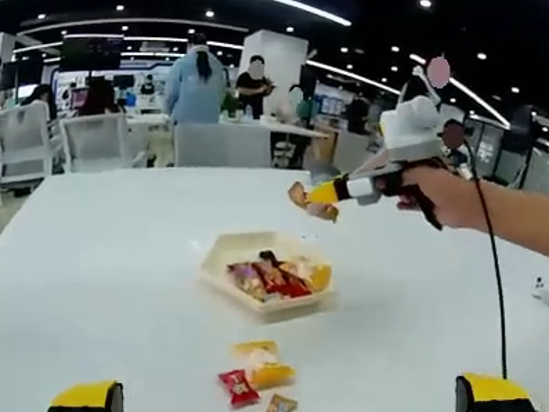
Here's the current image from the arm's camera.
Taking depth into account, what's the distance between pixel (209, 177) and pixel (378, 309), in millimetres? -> The distance is about 709 mm.
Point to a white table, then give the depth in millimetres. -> (98, 264), 421 mm
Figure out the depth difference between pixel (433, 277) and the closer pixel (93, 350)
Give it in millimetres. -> Pixel (433, 277) is farther by 288 mm.
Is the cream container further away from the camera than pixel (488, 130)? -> no
